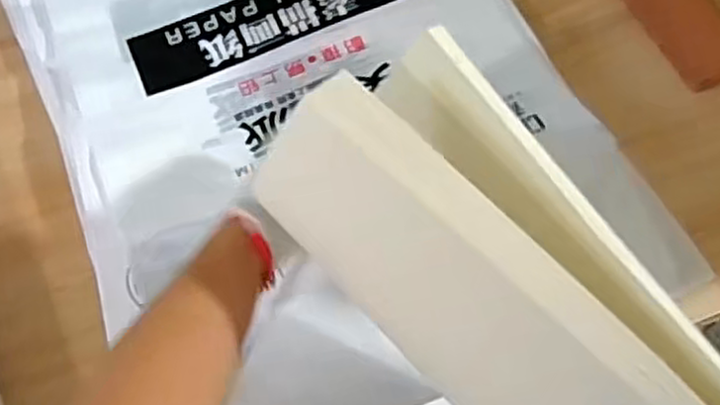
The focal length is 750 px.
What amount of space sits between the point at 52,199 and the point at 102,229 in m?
0.089

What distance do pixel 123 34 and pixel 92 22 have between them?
0.033 meters

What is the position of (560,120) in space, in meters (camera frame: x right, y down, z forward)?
(0.169, -0.070, 0.633)

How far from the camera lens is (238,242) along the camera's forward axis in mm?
456

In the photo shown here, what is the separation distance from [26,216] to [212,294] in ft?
1.055

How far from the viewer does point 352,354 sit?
57.8 centimetres

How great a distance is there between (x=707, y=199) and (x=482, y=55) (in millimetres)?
236

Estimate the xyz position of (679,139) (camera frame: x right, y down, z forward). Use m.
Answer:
(0.292, -0.059, 0.685)

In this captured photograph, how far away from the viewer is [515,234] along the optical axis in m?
0.334

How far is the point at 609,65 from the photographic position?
27.88 inches

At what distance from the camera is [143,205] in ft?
2.076

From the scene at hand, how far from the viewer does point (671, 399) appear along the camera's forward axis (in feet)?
1.107

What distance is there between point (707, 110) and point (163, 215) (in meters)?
0.500

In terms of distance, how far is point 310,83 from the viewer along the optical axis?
0.690 metres

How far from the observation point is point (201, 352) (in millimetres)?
413

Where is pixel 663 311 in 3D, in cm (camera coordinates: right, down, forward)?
(13.6, 4.9, 34.1)

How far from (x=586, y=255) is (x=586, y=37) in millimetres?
429

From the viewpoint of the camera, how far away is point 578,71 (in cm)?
70.9
